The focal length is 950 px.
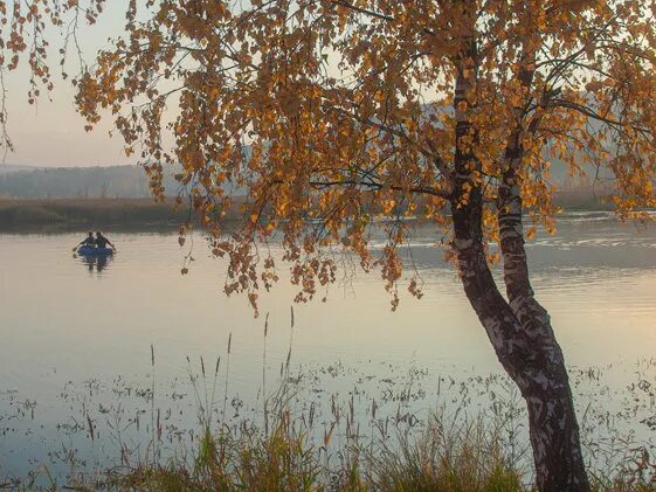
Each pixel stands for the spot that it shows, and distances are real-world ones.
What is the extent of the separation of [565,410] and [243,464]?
7.63ft

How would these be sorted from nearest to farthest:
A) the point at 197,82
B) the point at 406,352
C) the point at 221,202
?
the point at 197,82
the point at 221,202
the point at 406,352

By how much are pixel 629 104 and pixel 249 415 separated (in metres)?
6.52

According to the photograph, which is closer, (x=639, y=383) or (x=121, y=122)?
(x=121, y=122)

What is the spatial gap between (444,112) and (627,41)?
5.31 feet

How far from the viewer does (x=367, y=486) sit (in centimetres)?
752

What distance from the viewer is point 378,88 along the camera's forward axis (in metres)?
5.64

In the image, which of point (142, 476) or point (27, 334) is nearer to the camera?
point (142, 476)

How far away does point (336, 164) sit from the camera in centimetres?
653

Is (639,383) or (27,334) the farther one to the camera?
(27,334)

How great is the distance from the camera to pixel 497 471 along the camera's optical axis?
739 centimetres

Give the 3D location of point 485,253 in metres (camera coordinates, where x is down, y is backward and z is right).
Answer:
(0.05, -8.06, 1.30)

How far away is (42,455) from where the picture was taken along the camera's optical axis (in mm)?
10842

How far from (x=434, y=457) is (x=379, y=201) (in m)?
1.98

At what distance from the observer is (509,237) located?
285 inches

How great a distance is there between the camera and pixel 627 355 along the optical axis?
15971mm

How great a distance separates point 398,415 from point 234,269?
476 centimetres

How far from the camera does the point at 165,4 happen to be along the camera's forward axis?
551 centimetres

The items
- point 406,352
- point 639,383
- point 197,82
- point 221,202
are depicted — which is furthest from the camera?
point 406,352

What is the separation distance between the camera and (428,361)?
624 inches

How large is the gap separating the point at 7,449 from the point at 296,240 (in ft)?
18.3

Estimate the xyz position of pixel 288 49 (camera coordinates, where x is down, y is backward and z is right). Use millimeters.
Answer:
(-1224, -5818, -247)

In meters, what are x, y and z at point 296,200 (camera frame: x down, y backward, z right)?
(-0.31, -6.42, -0.22)
